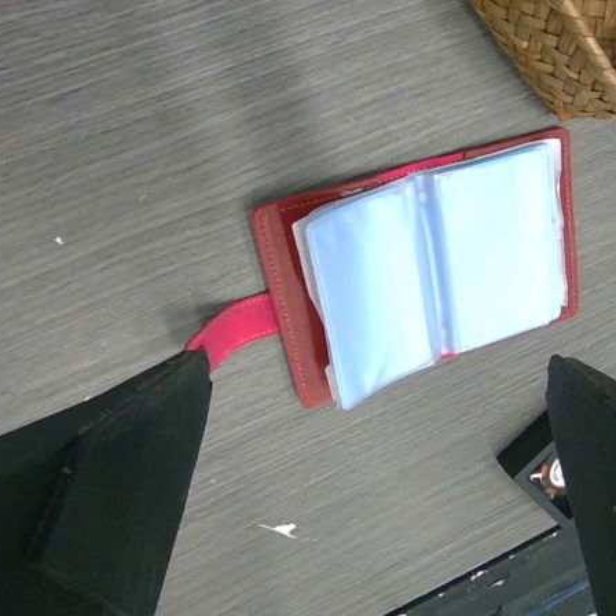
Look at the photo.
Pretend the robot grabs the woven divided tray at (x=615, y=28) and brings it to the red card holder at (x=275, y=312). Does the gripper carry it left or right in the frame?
left
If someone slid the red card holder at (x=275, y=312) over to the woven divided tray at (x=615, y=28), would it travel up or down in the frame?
up
